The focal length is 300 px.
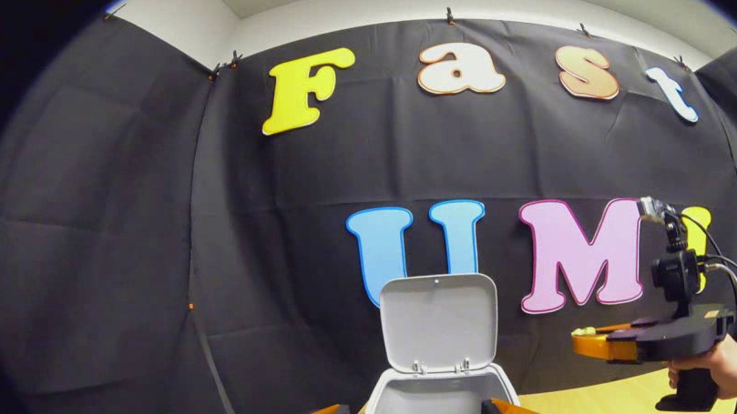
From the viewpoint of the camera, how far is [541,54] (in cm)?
63.3

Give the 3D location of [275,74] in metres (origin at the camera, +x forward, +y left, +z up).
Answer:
(0.833, 0.313, 0.503)

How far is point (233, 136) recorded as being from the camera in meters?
0.835

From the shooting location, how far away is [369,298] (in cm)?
69.9

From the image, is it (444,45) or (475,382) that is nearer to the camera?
(475,382)

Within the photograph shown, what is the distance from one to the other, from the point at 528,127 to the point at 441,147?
0.766 ft

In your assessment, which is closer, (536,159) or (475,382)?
(475,382)

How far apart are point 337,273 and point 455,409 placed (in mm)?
468

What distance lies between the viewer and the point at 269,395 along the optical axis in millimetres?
697

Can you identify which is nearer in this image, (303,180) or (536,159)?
(536,159)

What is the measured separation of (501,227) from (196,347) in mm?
895

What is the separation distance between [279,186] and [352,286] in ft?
1.206

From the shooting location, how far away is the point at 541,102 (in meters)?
0.625

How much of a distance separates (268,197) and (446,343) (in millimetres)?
624

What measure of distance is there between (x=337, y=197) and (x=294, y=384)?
0.652 metres

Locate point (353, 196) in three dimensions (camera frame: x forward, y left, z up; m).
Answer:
(0.728, 0.039, 0.032)

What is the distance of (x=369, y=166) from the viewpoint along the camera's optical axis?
2.375ft

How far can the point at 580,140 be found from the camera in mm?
590

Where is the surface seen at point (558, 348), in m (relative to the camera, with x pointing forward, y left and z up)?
(0.561, -0.500, -0.407)

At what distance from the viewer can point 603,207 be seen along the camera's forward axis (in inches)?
21.80

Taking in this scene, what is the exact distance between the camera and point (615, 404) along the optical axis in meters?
0.381
